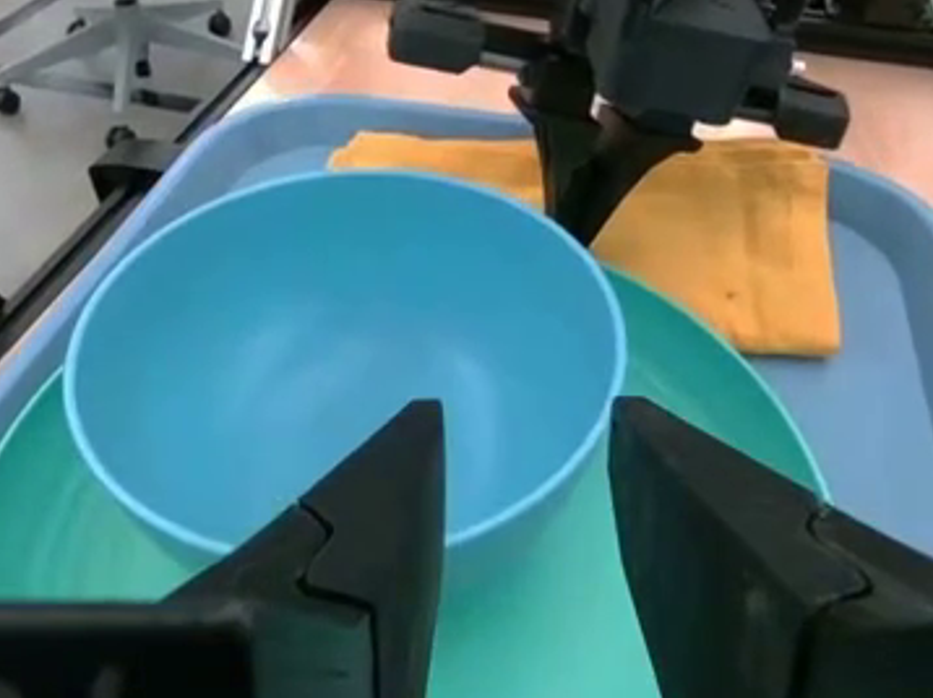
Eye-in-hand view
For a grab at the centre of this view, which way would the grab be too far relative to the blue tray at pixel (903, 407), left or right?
Left
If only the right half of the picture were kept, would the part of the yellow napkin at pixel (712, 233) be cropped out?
No
